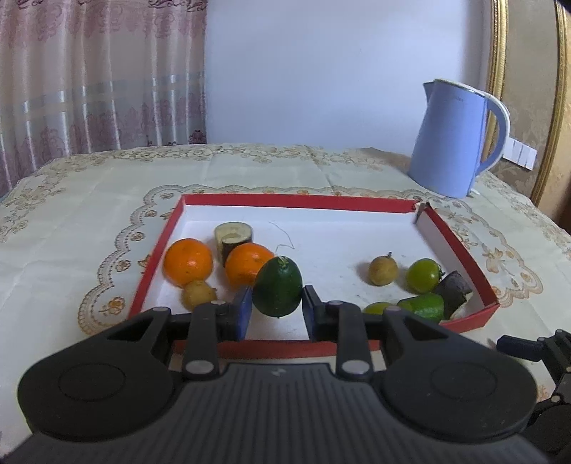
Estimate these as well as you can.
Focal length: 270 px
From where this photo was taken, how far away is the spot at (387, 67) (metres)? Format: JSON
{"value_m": 0.878}
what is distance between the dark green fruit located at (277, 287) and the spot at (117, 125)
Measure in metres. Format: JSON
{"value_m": 0.936}
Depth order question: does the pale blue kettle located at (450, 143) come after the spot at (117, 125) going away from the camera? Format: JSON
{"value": false}
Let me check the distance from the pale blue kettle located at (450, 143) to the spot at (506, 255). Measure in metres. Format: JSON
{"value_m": 0.242}
